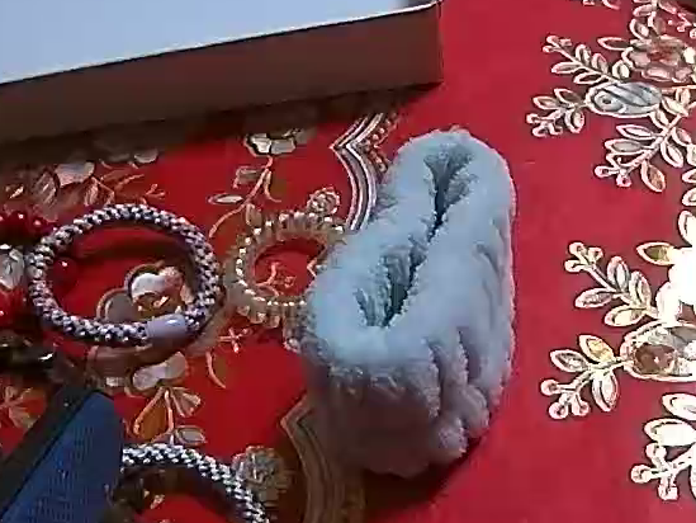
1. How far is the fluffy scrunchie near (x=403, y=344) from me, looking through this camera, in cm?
Its depth is about 15.6 centimetres.
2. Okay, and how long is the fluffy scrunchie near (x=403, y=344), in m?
0.083 metres, roughly.
